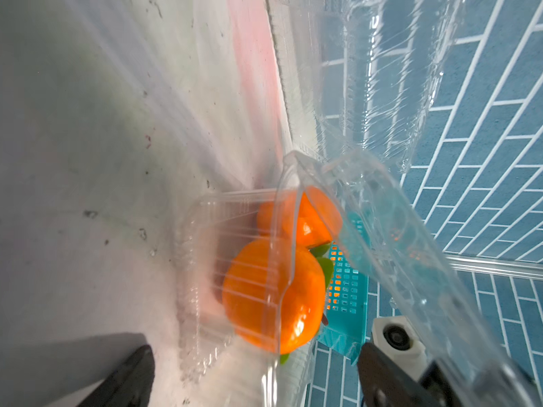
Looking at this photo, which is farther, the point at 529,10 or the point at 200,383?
the point at 529,10

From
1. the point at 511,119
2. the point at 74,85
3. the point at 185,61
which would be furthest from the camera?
the point at 511,119

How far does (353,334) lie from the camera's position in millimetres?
353

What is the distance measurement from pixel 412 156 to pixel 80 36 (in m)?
0.54

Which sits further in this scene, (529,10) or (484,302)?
(484,302)

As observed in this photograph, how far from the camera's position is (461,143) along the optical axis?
44.4 cm

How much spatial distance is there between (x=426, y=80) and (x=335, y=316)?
1.216ft

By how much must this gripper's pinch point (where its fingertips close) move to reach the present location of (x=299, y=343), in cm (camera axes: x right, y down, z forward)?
(2.2, 2.1, 3.8)

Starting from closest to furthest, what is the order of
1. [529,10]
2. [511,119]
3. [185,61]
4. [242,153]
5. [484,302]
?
1. [185,61]
2. [242,153]
3. [529,10]
4. [511,119]
5. [484,302]

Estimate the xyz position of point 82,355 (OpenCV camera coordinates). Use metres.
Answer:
(-0.058, 0.043, 0.063)

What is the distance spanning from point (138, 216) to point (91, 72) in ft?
0.14

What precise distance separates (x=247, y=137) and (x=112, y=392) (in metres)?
0.14

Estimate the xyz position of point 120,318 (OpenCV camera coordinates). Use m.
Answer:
(-0.054, 0.038, 0.075)

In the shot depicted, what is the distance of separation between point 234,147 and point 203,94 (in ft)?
0.13

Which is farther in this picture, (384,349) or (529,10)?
(529,10)

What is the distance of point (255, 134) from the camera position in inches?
6.95

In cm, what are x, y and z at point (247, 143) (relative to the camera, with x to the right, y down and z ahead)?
(-1.8, -4.0, 16.5)

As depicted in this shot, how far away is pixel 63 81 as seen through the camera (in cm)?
5.9

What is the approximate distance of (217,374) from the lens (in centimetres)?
14.1

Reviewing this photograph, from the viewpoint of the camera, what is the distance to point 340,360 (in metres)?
0.65

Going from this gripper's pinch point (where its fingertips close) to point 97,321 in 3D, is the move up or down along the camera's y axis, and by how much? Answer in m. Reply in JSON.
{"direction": "up", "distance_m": 0.021}

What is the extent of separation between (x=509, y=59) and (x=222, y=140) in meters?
0.42

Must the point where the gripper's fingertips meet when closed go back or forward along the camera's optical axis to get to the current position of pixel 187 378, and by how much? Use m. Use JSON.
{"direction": "forward", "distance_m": 0.019}

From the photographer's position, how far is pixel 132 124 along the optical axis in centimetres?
7.9

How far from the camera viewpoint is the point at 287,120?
0.26m

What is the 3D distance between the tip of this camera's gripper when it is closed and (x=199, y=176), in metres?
0.08

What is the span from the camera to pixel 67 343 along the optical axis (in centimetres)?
6.0
